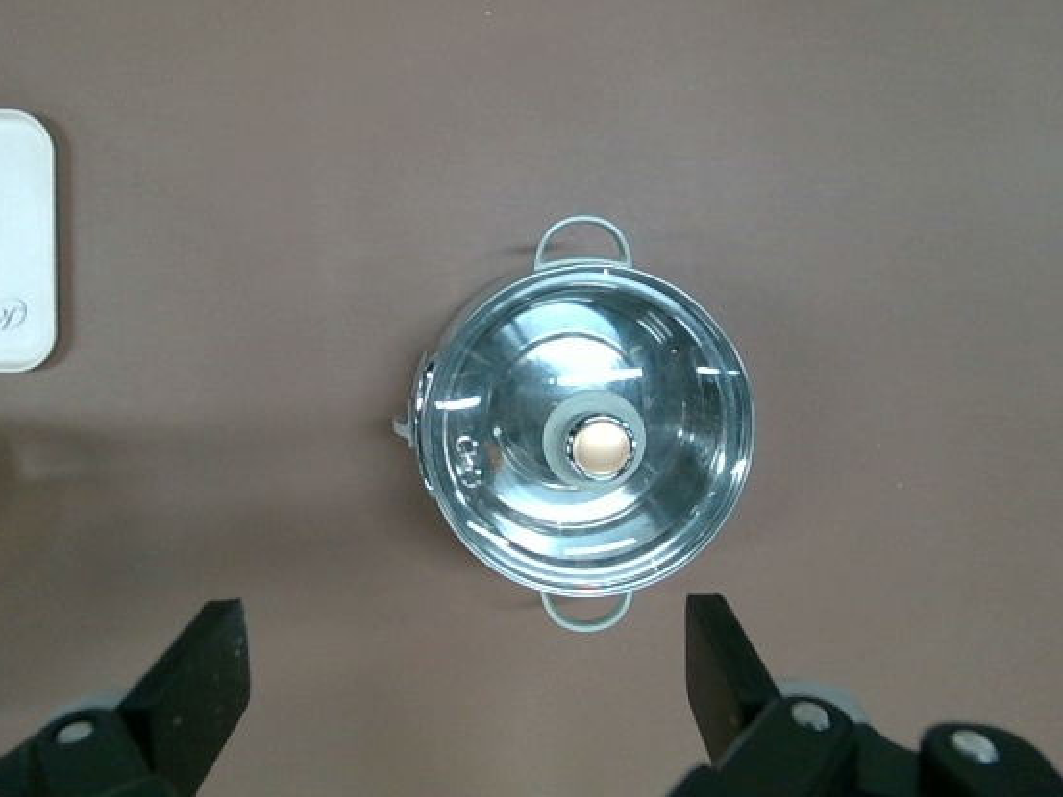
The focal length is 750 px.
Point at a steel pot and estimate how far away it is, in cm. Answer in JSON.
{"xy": [587, 438], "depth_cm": 48.6}
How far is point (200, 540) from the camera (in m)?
0.651
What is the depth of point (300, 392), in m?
0.650
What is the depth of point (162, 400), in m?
0.644
